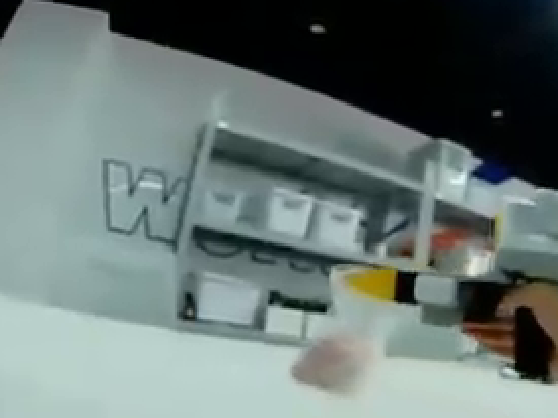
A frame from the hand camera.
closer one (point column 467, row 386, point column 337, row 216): Point column 467, row 386
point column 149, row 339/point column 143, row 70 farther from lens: Point column 143, row 70
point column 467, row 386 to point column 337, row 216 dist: 1.9 meters
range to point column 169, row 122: 3.0 meters
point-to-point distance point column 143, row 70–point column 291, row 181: 1.4 meters
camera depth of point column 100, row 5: 2.7 meters
